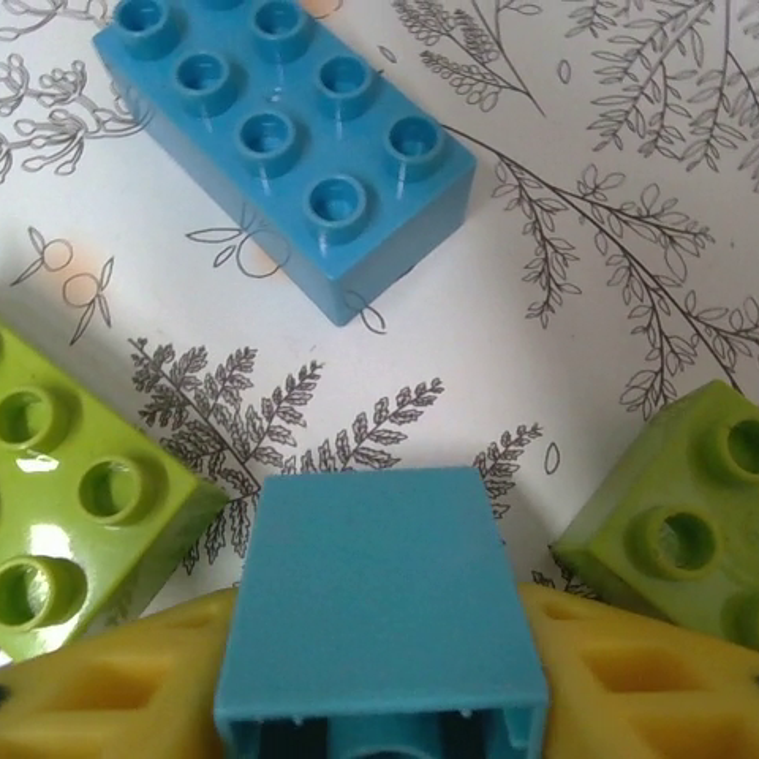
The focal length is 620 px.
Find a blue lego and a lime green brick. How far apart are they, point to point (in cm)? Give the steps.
Blue lego: pixel (381, 641), depth ~ 6.4 cm
Lime green brick: pixel (46, 517), depth ~ 8.1 cm
Offset in the image plane ~ 4.5 cm
Depth offset = 8.1 - 6.4 = 1.7 cm
Distance = sqrt(offset in the image plane**2 + depth offset**2) = sqrt(4.5**2 + 1.7**2) = 4.8 cm
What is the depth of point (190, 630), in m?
0.08
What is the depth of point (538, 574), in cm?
9.7
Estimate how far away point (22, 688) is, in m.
0.06
